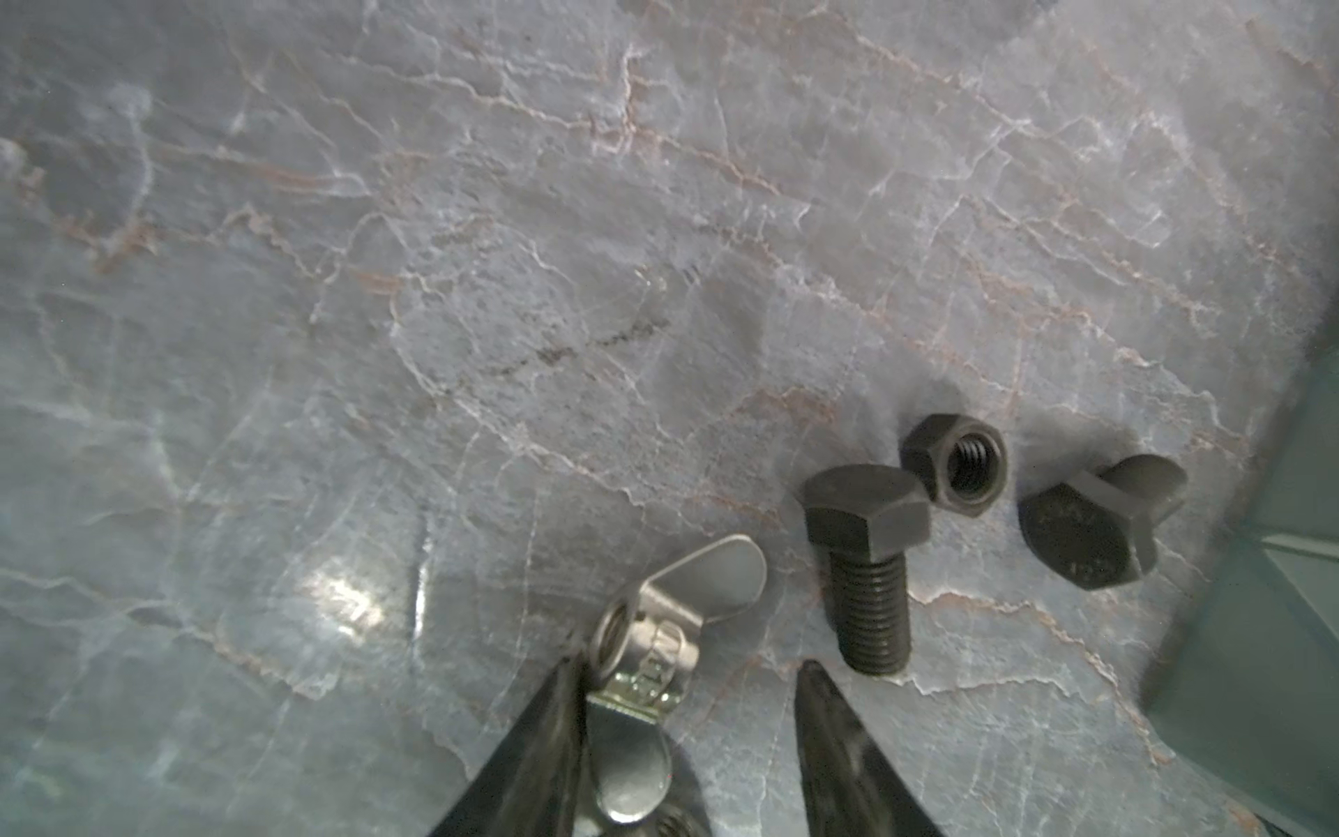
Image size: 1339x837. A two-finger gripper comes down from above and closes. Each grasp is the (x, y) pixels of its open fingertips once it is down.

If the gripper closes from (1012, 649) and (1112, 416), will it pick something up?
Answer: No

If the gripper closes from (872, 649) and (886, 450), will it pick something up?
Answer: No

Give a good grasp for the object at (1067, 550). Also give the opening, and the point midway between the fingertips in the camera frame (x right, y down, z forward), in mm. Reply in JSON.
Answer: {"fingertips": [[1050, 613], [1062, 437]], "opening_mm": 43, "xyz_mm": [97, 27, 122]}

